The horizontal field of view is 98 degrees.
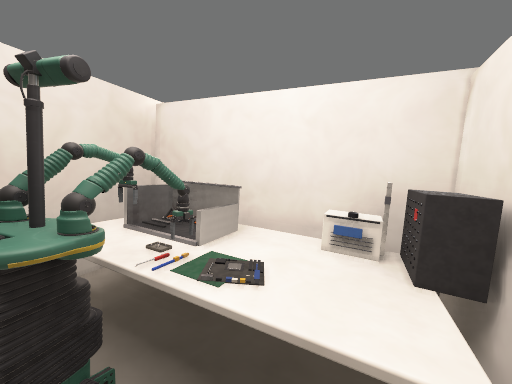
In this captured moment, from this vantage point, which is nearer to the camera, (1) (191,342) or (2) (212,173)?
(1) (191,342)

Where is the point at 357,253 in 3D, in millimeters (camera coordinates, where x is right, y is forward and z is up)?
(718, 1567, -435)

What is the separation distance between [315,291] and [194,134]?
242.9cm

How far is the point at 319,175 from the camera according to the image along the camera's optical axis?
7.213 ft

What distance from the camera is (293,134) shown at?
2.291 m

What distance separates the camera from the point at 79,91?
7.604 feet

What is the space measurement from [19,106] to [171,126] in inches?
56.56

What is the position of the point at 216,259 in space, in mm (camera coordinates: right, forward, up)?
(-238, 1336, -407)

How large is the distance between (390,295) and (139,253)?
4.718ft

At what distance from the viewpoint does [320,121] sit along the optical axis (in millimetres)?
2165

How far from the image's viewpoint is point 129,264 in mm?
1244

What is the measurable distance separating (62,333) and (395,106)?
2.570 m

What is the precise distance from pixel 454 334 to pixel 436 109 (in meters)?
1.667

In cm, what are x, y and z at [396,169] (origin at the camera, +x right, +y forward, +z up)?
(121.1, 190.9, 19.4)

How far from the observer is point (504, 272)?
1.058m

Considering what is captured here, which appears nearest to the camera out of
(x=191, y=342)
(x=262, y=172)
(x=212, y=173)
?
(x=191, y=342)

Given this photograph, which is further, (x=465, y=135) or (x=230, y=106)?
(x=230, y=106)

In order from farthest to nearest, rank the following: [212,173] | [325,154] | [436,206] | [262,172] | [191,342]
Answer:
1. [212,173]
2. [262,172]
3. [325,154]
4. [191,342]
5. [436,206]

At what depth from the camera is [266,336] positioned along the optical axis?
1.738 m

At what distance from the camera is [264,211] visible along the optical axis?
2488 millimetres

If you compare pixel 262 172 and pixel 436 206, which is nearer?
pixel 436 206

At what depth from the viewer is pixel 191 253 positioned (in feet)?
4.782

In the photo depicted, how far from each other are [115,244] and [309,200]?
1.704 m
